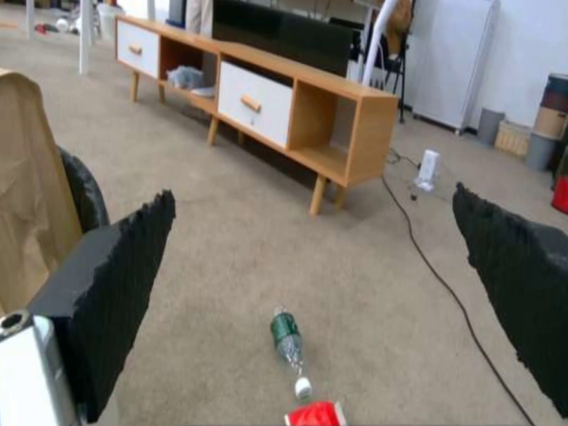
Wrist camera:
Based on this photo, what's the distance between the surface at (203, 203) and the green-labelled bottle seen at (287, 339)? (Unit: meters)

0.66 m.

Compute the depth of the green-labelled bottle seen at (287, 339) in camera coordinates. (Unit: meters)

0.74 m.

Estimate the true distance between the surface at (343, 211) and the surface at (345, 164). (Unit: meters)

0.16 m.

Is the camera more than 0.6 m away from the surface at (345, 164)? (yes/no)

Yes.

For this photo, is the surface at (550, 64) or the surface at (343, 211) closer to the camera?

The surface at (343, 211).

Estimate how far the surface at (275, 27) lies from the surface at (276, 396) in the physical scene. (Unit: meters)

1.45 m.

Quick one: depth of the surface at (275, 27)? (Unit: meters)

1.75 m.

